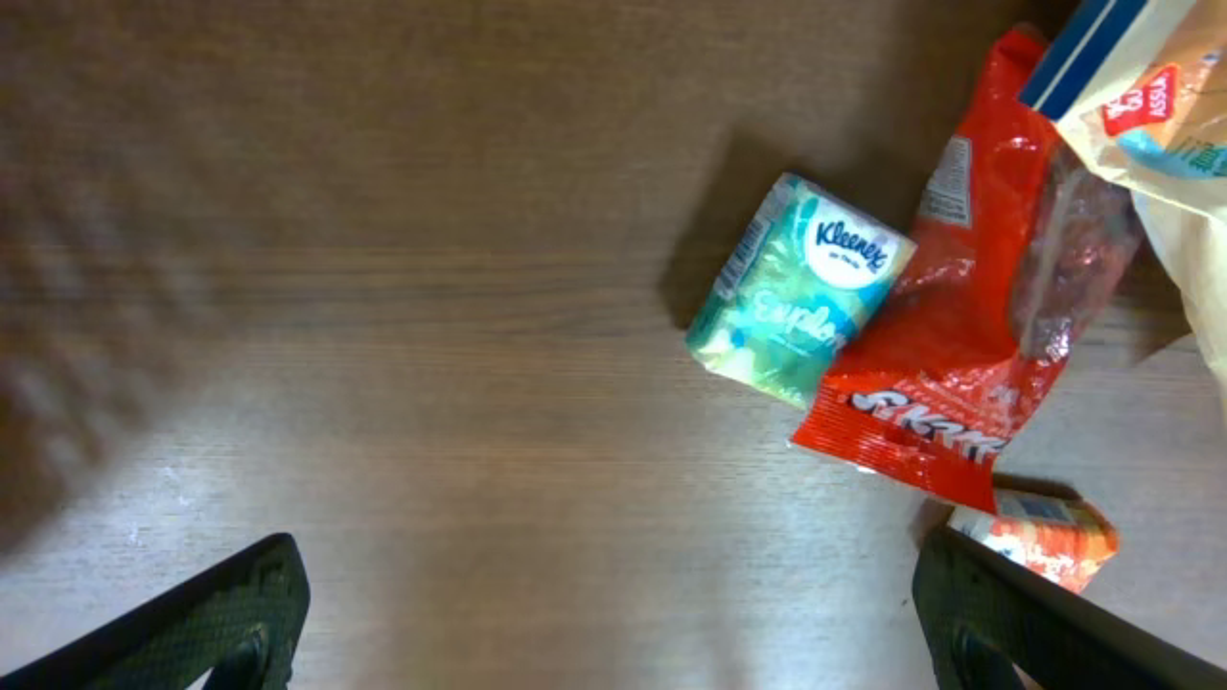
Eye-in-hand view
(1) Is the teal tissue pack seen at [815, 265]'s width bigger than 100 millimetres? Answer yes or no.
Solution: no
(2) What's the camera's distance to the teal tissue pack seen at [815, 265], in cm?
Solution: 21.4 centimetres
